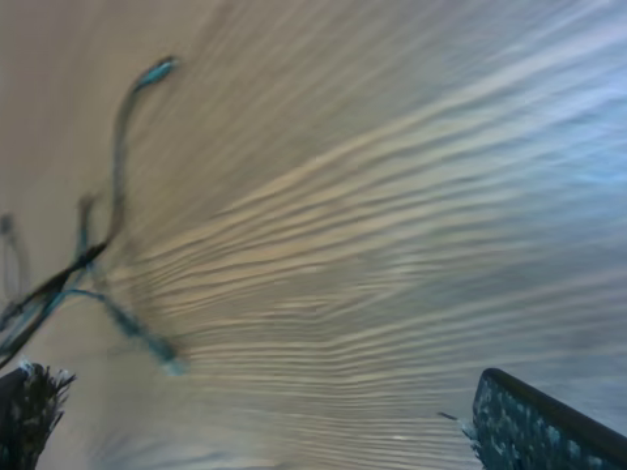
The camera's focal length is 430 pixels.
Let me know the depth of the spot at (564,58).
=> About 14.6 centimetres
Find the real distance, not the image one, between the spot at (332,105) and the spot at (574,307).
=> About 12.9 centimetres
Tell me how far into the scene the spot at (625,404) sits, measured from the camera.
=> About 14.9 centimetres
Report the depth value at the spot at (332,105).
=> About 20.6 centimetres
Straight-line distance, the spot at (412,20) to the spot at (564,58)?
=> About 5.9 centimetres
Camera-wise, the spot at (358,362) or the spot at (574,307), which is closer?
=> The spot at (574,307)
